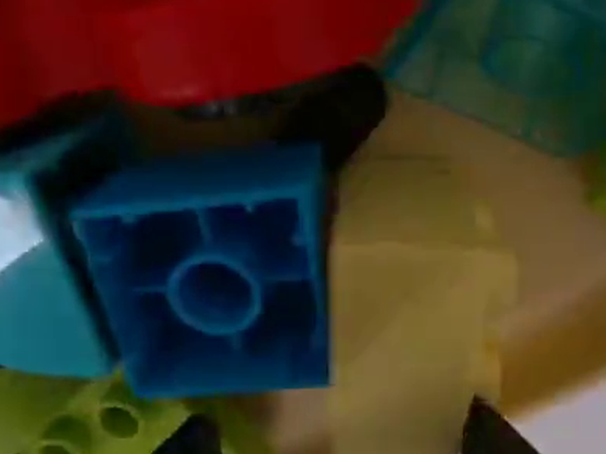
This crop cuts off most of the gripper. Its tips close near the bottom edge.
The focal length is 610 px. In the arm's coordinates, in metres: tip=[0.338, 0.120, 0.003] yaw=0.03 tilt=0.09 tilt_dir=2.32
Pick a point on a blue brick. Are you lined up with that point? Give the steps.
Blue brick: at (205, 275)
Where the gripper would land: (342, 440)
Offset right in the picture ~ -0.019 m
Offset up in the picture ~ 0.029 m
Picture right, in the arm's axes = (cos(yaw), sin(yaw)) = (cos(0.03), sin(0.03)) = (1.000, 0.030)
Picture up, in the arm's axes = (-sin(yaw), cos(yaw)) = (-0.030, 1.000)
Move = offset right * picture right + offset up * picture up = -0.019 * (1.000, 0.030) + 0.029 * (-0.030, 1.000) = (-0.020, 0.028) m
New position = tip + move = (0.338, 0.120) + (-0.020, 0.028) = (0.318, 0.148) m
Distance to move = sqrt((-0.020)**2 + 0.028**2) = 0.034 m
Lined up (within 0.02 m)? 0.034 >= 0.02, so no
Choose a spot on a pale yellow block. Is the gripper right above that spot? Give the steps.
Pale yellow block: at (404, 325)
Where the gripper would land: (342, 440)
Offset right in the picture ~ 0.009 m
Offset up in the picture ~ 0.024 m
Picture right, in the arm's axes = (cos(yaw), sin(yaw)) = (cos(0.03), sin(0.03)) = (1.000, 0.030)
Picture up, in the arm's axes = (-sin(yaw), cos(yaw)) = (-0.030, 1.000)
Move = offset right * picture right + offset up * picture up = 0.009 * (1.000, 0.030) + 0.024 * (-0.030, 1.000) = (0.008, 0.024) m
New position = tip + move = (0.338, 0.120) + (0.008, 0.024) = (0.346, 0.144) m
Distance to move = sqrt(0.008**2 + 0.024**2) = 0.025 m
Lined up (within 0.02 m)? 0.025 >= 0.02, so no
